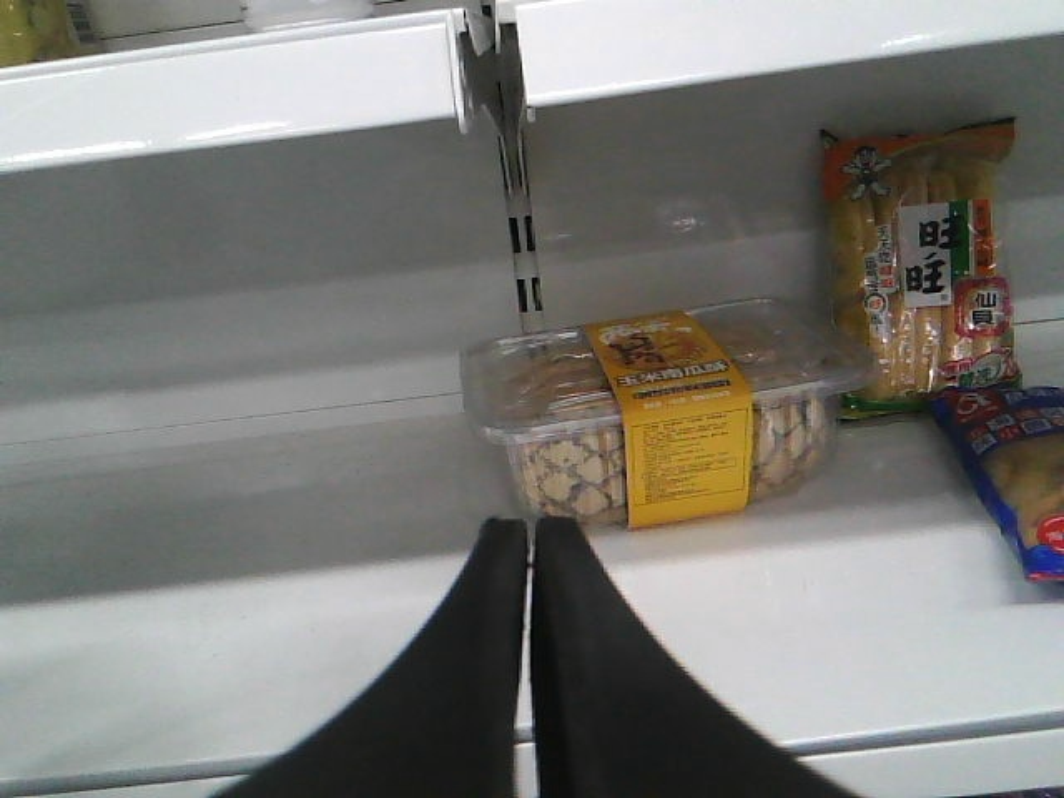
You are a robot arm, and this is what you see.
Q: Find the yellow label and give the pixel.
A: column 657, row 418
